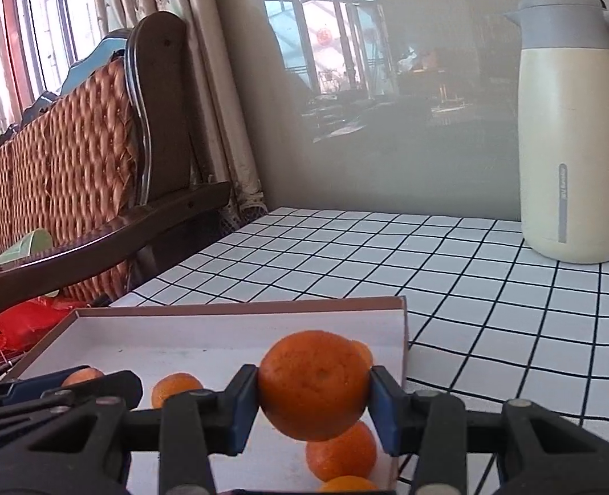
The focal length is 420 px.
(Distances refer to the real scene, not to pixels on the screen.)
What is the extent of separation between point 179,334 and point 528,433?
34.1 centimetres

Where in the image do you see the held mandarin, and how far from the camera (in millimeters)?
(342, 450), 200 millimeters

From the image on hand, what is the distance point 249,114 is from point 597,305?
64.5cm

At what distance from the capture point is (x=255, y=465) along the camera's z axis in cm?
23.5

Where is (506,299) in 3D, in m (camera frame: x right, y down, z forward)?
(0.180, 0.045, 0.347)

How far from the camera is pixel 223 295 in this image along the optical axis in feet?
1.559

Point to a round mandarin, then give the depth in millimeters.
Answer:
[315,384], 118 millimeters

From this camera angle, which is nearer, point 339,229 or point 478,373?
point 478,373

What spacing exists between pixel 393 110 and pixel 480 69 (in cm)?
14.5

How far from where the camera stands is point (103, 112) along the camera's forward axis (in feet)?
2.344

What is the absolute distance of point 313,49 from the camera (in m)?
0.621

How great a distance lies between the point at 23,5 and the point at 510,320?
231.0 centimetres

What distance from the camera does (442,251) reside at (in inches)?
18.18

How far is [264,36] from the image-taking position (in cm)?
66.5

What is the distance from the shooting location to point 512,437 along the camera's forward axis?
71 mm

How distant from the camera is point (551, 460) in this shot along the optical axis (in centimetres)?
5.7

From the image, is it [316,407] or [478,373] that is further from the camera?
[478,373]

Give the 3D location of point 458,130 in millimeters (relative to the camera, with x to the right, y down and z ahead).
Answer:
(207, -160, 536)

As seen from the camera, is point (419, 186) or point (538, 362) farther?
point (419, 186)
